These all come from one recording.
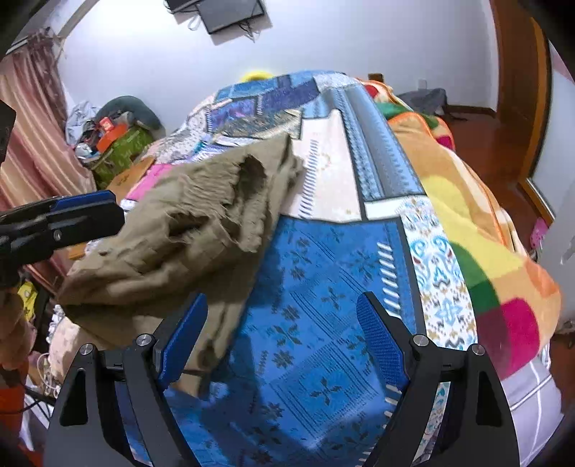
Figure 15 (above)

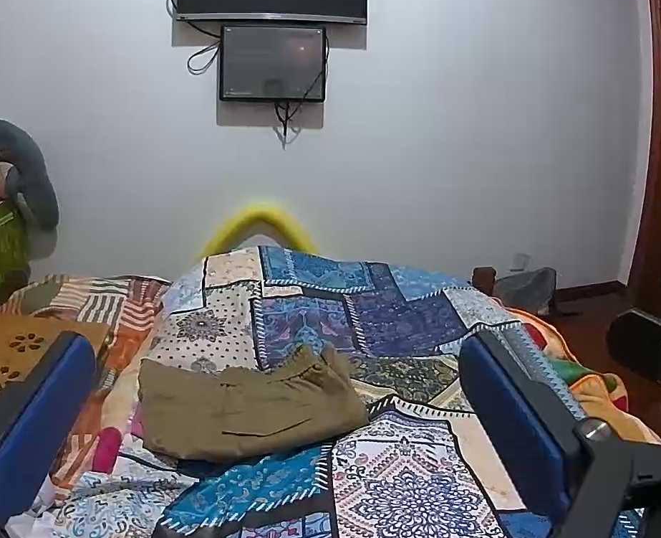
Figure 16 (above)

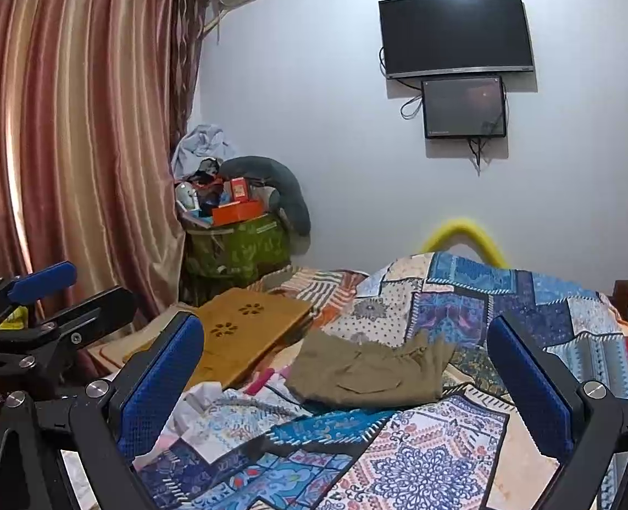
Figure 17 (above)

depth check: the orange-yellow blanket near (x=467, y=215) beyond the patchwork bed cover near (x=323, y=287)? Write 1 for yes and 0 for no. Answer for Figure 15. 1
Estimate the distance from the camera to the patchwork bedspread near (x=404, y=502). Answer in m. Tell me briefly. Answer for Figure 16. Looks like 0.396 meters.
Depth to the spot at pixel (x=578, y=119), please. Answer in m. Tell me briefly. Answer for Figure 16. About 1.896 meters from the camera.
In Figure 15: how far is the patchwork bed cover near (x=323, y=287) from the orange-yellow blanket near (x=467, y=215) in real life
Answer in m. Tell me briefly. About 0.212 meters apart.
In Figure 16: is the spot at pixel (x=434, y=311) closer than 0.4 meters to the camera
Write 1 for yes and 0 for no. 0
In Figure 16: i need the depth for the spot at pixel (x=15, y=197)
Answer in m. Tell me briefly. I'd estimate 1.355 meters.
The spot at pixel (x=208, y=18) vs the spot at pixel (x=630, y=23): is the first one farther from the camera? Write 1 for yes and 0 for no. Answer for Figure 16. 0
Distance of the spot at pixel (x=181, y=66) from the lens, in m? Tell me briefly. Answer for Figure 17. 1.849 meters from the camera.
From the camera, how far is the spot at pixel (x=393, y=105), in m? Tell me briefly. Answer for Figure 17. Close to 1.547 meters.
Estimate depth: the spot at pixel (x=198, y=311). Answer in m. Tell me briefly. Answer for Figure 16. About 0.863 meters.
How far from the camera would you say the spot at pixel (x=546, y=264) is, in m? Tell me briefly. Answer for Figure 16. That's 2.149 meters.
